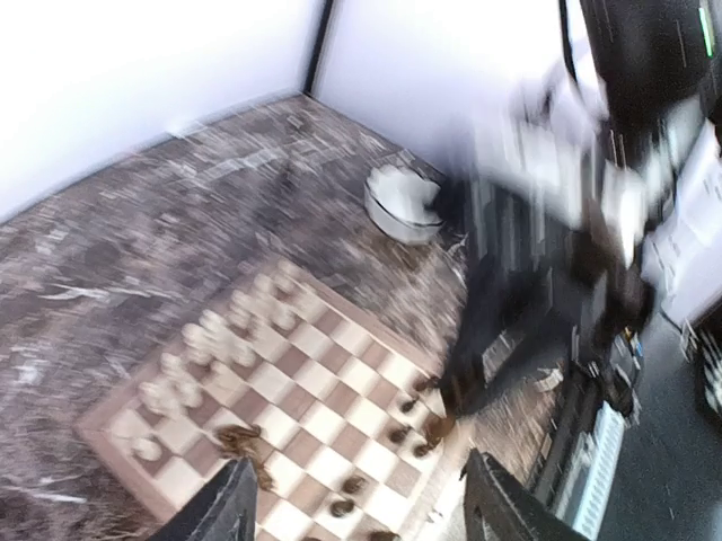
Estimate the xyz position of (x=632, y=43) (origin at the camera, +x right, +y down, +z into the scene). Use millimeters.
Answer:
(95, -77, 91)

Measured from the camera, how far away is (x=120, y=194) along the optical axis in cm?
47.2

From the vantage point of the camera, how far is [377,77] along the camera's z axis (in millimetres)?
760

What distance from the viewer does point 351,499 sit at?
285 millimetres

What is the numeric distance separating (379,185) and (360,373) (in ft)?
0.987

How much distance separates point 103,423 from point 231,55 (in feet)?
2.087

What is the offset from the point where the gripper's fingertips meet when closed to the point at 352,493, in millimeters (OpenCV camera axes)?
(-2, 131, 197)

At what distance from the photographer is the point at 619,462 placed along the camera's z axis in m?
0.381

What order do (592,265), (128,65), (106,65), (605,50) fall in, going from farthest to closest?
(128,65)
(106,65)
(592,265)
(605,50)

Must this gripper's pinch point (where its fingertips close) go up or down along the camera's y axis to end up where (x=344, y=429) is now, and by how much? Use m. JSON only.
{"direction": "down", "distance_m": 0.087}

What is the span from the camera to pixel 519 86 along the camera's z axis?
60.2 centimetres

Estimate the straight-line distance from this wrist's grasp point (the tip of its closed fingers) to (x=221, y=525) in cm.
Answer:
3.9

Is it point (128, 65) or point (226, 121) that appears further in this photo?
point (226, 121)

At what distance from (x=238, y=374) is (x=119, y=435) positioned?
12.4 centimetres

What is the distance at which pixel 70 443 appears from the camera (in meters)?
0.264

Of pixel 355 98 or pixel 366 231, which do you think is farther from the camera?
pixel 355 98

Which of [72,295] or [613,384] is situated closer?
[72,295]

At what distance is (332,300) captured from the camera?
1.371ft

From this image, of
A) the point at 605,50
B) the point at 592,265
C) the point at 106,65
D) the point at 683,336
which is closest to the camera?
the point at 605,50

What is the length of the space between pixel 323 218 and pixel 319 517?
0.384m

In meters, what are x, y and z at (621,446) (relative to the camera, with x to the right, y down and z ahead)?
(0.363, 0.236, 0.398)

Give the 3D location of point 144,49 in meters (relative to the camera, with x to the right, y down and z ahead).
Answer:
(-0.314, -0.339, 0.464)

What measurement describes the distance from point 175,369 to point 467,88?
0.678 metres

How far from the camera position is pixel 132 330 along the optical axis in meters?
0.356

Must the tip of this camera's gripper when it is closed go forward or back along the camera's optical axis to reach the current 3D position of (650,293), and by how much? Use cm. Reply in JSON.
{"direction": "forward", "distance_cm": 3.3}

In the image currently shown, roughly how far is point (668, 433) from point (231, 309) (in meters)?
0.656

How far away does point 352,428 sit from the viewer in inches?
12.95
